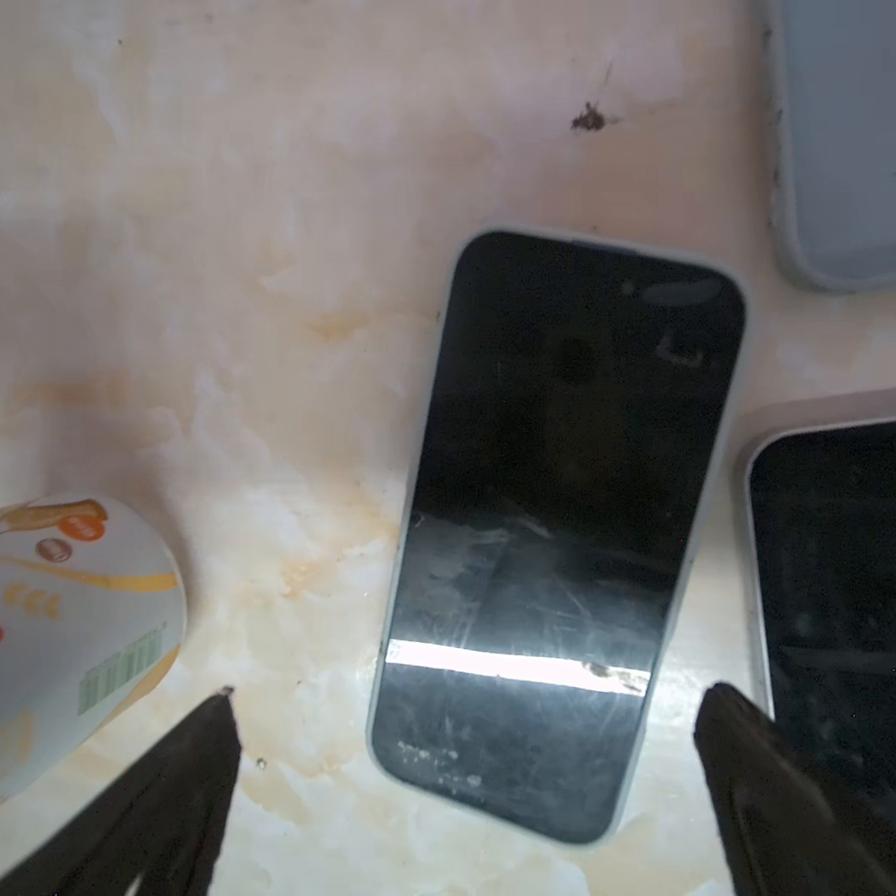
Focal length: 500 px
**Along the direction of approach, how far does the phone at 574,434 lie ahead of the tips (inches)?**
2.0 inches

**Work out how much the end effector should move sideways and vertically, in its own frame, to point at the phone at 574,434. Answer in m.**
right by 0.027 meters, up by 0.029 meters

